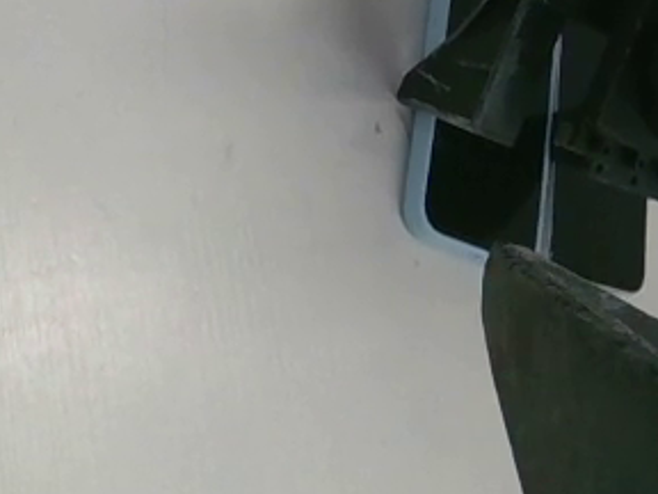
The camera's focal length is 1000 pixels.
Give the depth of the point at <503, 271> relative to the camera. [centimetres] About 14.4 cm.
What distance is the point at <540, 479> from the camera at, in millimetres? It's about 131 mm away.
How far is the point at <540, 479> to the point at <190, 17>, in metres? roughly 0.286 m
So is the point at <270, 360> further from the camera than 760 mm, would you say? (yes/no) No
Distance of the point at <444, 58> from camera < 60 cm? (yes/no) Yes
